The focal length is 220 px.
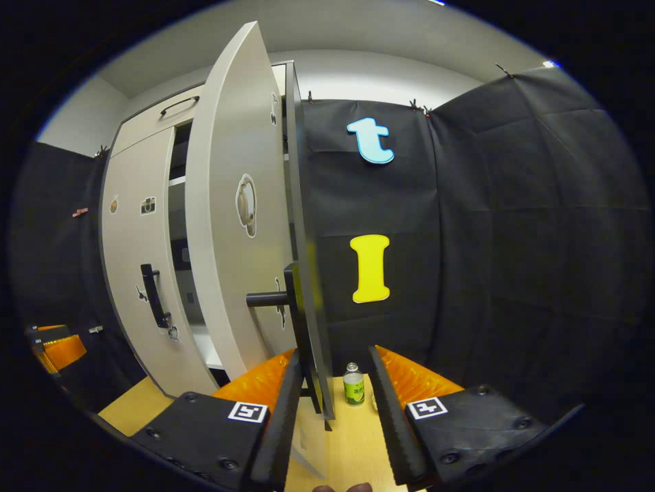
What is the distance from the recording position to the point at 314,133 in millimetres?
775

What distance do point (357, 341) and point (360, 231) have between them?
1.633 ft

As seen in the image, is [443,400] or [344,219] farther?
[344,219]

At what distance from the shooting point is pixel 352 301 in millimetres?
798

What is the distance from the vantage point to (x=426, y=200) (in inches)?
31.64

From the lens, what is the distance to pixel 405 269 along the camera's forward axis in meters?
0.81

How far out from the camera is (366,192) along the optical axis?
0.79m

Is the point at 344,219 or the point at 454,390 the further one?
the point at 344,219

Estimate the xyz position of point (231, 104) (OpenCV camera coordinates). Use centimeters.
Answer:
(-6.8, -11.3, 11.3)

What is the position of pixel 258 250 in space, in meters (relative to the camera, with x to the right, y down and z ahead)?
(-0.058, 0.004, 0.180)

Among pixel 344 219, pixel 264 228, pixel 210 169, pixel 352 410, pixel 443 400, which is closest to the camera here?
pixel 443 400

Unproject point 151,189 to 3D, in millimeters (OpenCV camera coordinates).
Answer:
(-343, -127, 310)

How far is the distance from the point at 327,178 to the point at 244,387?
2.574ft

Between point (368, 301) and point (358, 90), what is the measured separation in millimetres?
1107

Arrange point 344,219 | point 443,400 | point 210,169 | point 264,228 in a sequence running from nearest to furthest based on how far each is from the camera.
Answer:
point 443,400, point 210,169, point 264,228, point 344,219

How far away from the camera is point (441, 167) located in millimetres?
784

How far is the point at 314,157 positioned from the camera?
0.77m

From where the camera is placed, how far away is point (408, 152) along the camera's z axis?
0.80 meters

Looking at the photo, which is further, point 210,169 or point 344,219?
point 344,219

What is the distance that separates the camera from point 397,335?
0.81 metres

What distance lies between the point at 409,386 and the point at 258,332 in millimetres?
109

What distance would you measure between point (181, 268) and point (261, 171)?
61.6cm

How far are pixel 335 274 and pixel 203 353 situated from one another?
1.751 feet
